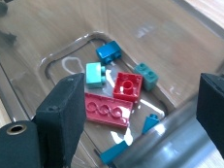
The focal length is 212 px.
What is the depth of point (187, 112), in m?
0.133
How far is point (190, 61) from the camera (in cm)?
21.3
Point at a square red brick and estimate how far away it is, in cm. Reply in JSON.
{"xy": [128, 86], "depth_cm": 26.8}
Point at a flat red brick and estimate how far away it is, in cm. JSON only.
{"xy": [108, 110], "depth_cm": 25.6}
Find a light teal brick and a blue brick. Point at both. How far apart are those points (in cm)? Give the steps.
Light teal brick: at (94, 75), depth ≈ 27.6 cm
Blue brick: at (109, 50), depth ≈ 29.7 cm
Offset across the image ≈ 3.8 cm
Depth offset = 29.7 - 27.6 = 2.1 cm
Total distance = √(offset across the image² + depth offset²) = √(3.8² + 2.1²) = 4.3 cm
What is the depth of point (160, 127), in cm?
12.7
